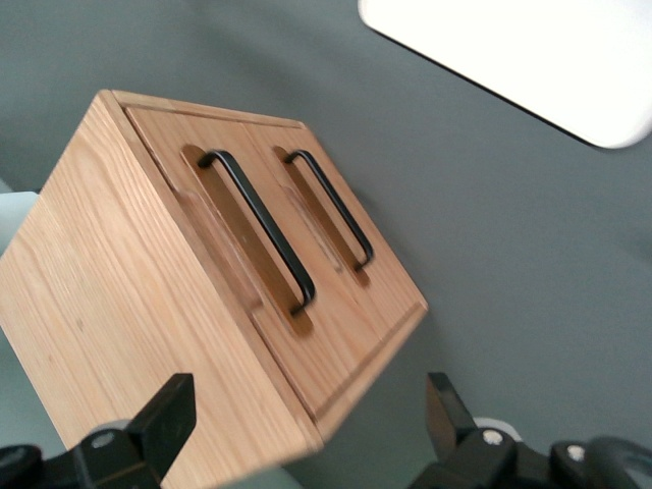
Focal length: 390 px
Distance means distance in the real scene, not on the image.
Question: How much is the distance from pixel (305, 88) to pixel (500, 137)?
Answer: About 11.3 inches.

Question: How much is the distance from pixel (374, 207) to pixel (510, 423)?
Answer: About 14.3 inches.

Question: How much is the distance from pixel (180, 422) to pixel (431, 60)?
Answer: About 19.9 inches.

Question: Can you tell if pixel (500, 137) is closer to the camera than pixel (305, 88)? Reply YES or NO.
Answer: YES.

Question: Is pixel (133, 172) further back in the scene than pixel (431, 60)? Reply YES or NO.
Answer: NO.

